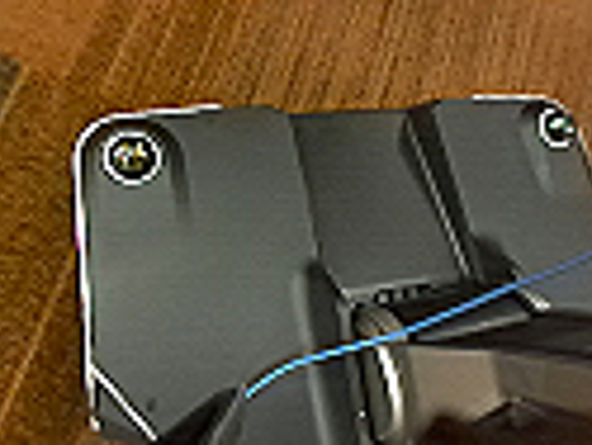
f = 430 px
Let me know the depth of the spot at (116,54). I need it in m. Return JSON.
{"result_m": 0.736}
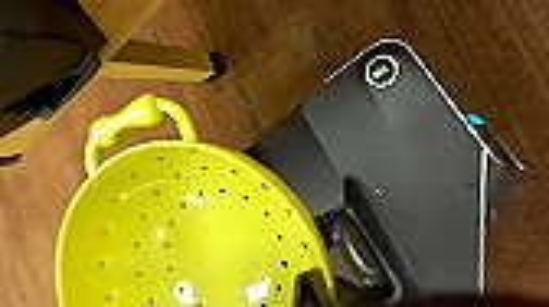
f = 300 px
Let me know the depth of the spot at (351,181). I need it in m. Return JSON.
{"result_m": 0.567}
